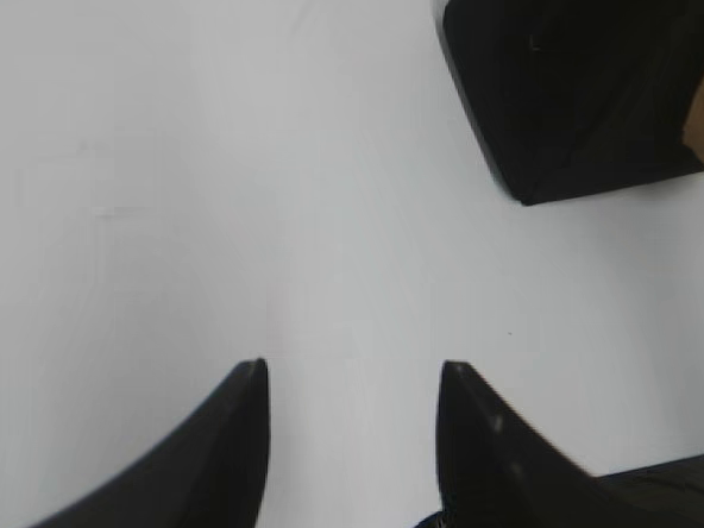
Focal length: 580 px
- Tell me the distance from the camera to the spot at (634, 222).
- 376 mm
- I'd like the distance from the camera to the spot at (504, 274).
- 349 mm
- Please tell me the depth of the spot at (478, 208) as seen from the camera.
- 365 mm
